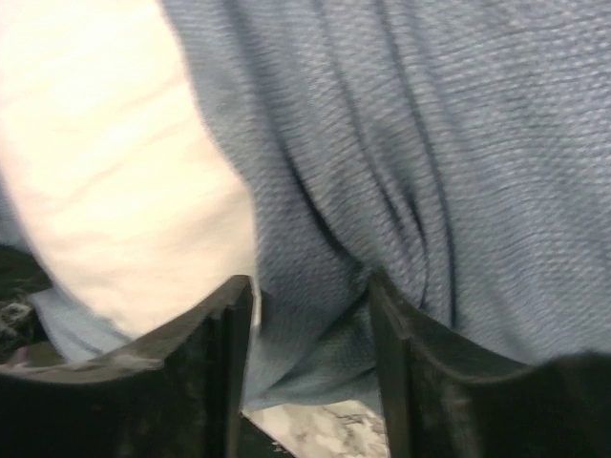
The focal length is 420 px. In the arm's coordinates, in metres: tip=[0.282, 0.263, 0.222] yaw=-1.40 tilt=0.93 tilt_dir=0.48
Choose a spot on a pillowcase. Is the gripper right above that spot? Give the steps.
Pillowcase: pixel (538, 172)
Going straight down, the gripper lands at: (310, 284)
Gap right in the image ≈ 0.073 m
Gap up in the image ≈ 0.035 m
Image right, in the arm's axes = (cos(yaw), sin(yaw)) = (cos(-1.40), sin(-1.40)) = (0.170, -0.985)
Image up, in the arm's axes = (-sin(yaw), cos(yaw)) = (0.985, 0.170)
Move = gap right × image right + gap up × image up = 0.073 × (0.170, -0.985) + 0.035 × (0.985, 0.170) = (0.047, -0.066) m
Target = tip + move = (0.282, 0.263) + (0.047, -0.066) = (0.329, 0.197) m
Distance to move = √(0.047² + (-0.066)²) = 0.081 m
Lined up (within 0.02 m)? 0.081 ≥ 0.02, so no
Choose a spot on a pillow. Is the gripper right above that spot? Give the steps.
Pillow: pixel (118, 191)
Going straight down, the gripper lands at: (310, 284)
Gap right in the image ≈ -0.095 m
Gap up in the image ≈ 0.038 m
Image right, in the arm's axes = (cos(yaw), sin(yaw)) = (cos(-1.40), sin(-1.40)) = (0.170, -0.985)
Image up, in the arm's axes = (-sin(yaw), cos(yaw)) = (0.985, 0.170)
Move = gap right × image right + gap up × image up = -0.095 × (0.170, -0.985) + 0.038 × (0.985, 0.170) = (0.021, 0.100) m
Target = tip + move = (0.282, 0.263) + (0.021, 0.100) = (0.303, 0.363) m
Distance to move = √(0.021² + 0.100²) = 0.102 m
Lined up (within 0.02 m)? 0.102 ≥ 0.02, so no
